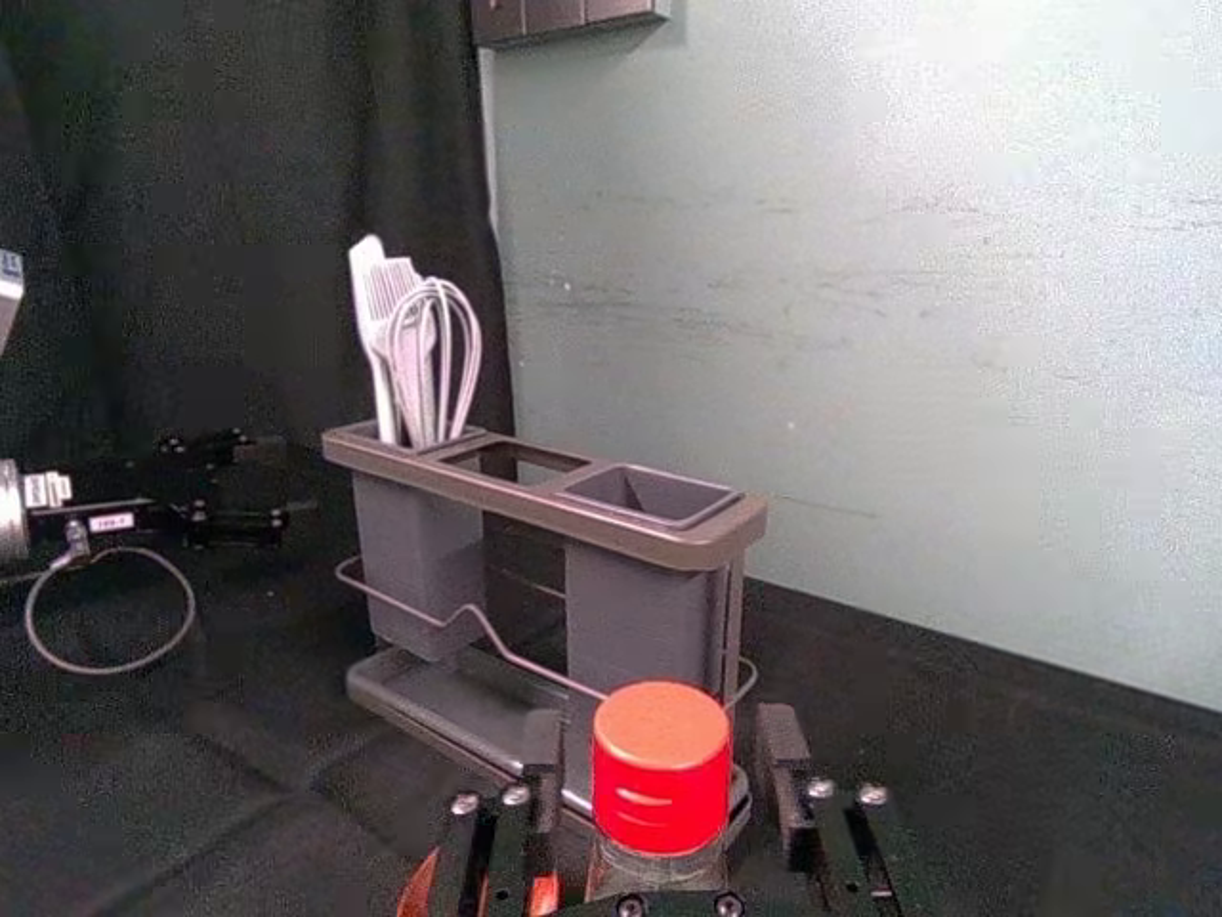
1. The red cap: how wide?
0.03 meters or so.
